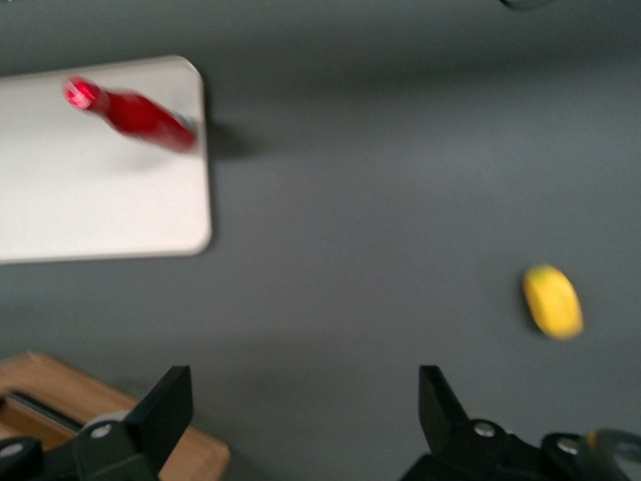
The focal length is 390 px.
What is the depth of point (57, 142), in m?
0.544
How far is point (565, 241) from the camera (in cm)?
47.5
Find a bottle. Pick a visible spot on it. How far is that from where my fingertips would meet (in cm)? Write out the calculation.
Where the fingertips would meet: pixel (300, 373), depth ≈ 15.5 cm
Bottle: pixel (130, 112), depth ≈ 41.2 cm
Forward = object depth - fingertip depth = 41.2 - 15.5 = 25.7 cm
Right of the fingertips ≈ -19.9 cm
Down from the fingertips ≈ -19.1 cm
Distance = √(forward² + right² + down²) = √(25.7² + (-19.9)² + (-19.1)²) = 37.7 cm
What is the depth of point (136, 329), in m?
0.547
